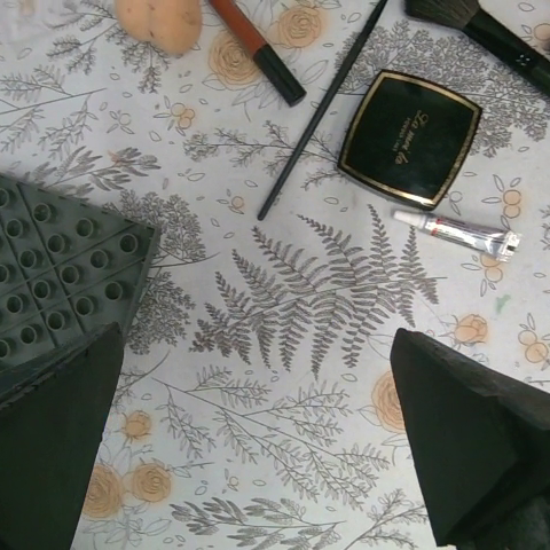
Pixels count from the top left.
Do we move right or left to line up with the black compact at column 411, row 128? Answer in JSON. -> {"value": "right"}
How much does the wrist need to advance for the fingertips to be even with the black compact at column 411, row 128 (centimeters)? Answer in JSON. -> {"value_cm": 16.0}
